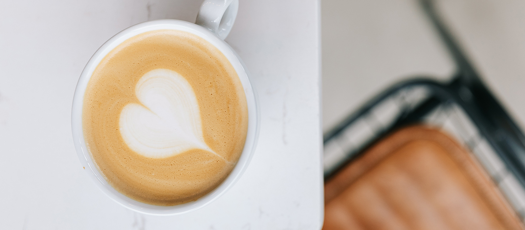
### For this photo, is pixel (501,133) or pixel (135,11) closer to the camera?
Pixel (135,11).

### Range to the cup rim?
About 21.1 cm.

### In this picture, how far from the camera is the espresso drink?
About 22.3 cm.

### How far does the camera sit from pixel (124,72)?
About 22.1 cm.

